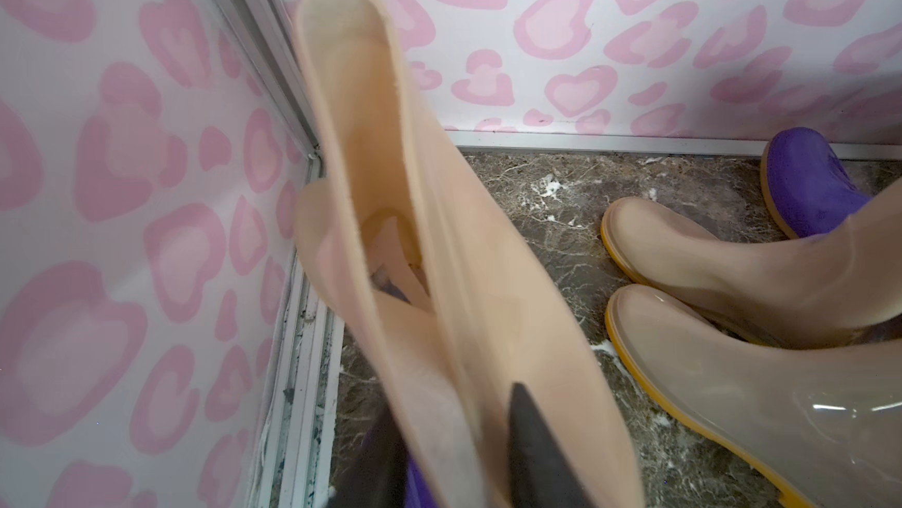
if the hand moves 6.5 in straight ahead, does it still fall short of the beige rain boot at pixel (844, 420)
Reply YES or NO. NO
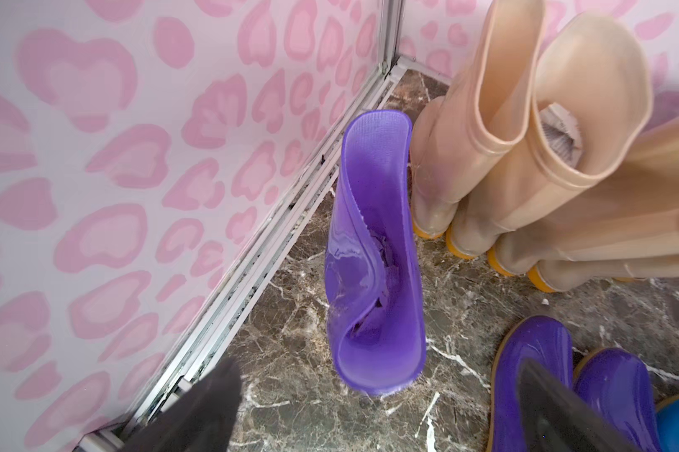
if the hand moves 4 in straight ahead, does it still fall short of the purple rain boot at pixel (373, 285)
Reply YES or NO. NO
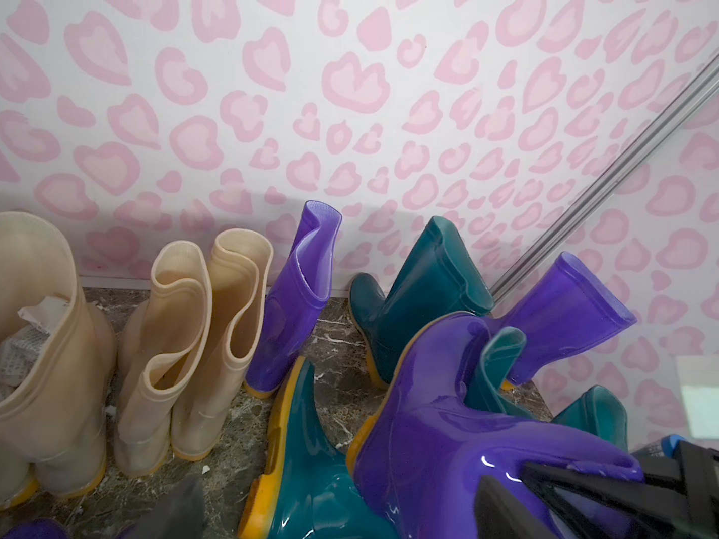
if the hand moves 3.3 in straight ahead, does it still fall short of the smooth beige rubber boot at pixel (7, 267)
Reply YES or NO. YES
